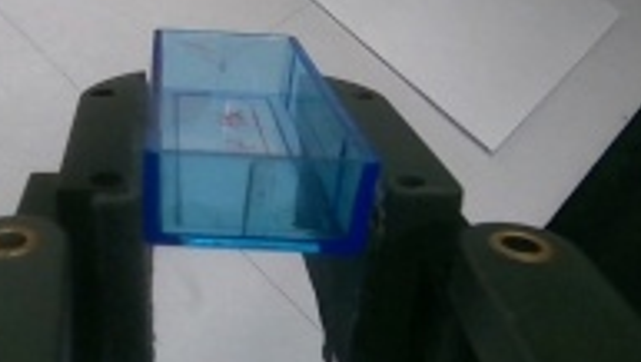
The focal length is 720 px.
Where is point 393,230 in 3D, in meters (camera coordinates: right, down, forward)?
(0.008, 0.006, 0.090)

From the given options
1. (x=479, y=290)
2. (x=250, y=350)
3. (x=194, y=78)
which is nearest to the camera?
(x=479, y=290)

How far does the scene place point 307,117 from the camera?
0.354ft

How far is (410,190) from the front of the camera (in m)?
0.09

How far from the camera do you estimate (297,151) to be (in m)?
0.09

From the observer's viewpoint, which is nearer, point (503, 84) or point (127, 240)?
point (127, 240)

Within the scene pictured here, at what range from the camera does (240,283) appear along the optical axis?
0.20 metres

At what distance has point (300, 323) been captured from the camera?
19.7cm

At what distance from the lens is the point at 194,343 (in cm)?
18.3

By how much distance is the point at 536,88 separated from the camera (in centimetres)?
27.8

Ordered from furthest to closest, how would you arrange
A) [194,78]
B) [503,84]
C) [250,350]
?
[503,84], [250,350], [194,78]

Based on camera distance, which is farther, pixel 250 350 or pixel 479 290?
pixel 250 350

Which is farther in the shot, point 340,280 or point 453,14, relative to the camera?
point 453,14

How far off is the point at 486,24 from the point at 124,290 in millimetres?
229

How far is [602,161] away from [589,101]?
0.88 inches

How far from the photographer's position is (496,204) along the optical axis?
24.4cm

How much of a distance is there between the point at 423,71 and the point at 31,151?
0.450 ft

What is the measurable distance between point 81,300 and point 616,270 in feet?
0.70

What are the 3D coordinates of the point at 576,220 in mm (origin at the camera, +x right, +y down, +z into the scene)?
(83, 14, 261)

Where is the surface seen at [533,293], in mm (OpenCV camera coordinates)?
(21, 11, 77)

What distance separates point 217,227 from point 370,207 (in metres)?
0.02

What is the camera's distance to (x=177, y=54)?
0.13 metres

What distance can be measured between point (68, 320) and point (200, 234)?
0.03m
